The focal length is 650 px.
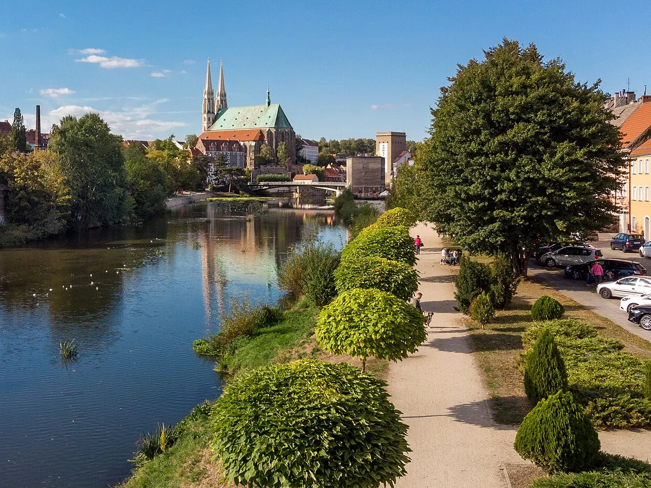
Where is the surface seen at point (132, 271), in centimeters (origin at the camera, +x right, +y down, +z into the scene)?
(-1284, 184, 4263)

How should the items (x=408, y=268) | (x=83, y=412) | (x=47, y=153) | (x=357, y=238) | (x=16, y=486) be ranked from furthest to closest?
(x=47, y=153), (x=357, y=238), (x=408, y=268), (x=83, y=412), (x=16, y=486)

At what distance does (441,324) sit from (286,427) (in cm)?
1683

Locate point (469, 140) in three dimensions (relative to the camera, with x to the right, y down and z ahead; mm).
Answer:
(6399, -4692, 30105)

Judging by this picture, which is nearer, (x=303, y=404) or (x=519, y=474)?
(x=303, y=404)

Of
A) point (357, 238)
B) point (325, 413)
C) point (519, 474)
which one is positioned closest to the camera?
point (325, 413)

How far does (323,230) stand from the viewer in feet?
243

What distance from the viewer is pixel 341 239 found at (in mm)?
62312

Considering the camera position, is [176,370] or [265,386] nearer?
[265,386]

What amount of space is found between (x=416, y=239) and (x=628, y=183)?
51.7 feet

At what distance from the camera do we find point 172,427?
17455 millimetres

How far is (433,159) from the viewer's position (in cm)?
3263

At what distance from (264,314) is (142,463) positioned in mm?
11911

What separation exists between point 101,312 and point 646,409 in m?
23.6

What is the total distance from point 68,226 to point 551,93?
50740mm

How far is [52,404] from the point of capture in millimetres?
19195

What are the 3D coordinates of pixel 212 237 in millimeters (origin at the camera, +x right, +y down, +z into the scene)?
(-11290, -625, 64443)

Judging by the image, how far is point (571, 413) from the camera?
37.6 ft

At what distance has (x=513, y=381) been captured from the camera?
17619mm

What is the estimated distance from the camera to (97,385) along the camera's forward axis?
68.4ft

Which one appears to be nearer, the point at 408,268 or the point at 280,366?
the point at 280,366

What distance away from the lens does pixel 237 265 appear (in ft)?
153

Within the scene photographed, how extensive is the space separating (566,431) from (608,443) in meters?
2.98
